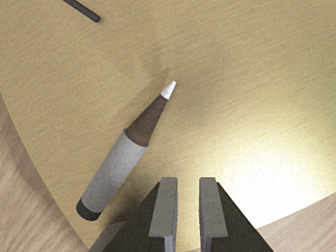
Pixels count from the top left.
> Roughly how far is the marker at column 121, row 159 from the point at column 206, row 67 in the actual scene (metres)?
Approximately 0.072 m
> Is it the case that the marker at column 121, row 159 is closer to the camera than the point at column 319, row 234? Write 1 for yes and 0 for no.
1
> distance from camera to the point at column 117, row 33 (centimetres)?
Approximately 14.2 cm
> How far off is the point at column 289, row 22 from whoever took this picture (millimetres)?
Approximately 129 mm
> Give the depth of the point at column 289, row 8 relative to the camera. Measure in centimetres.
Approximately 12.7 cm
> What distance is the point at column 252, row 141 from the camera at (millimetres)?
Approximately 151 mm
